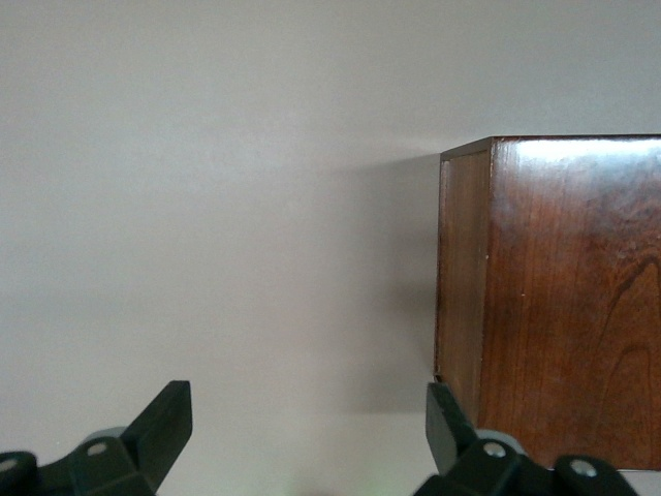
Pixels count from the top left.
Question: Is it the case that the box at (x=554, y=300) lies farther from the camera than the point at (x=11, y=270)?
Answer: no

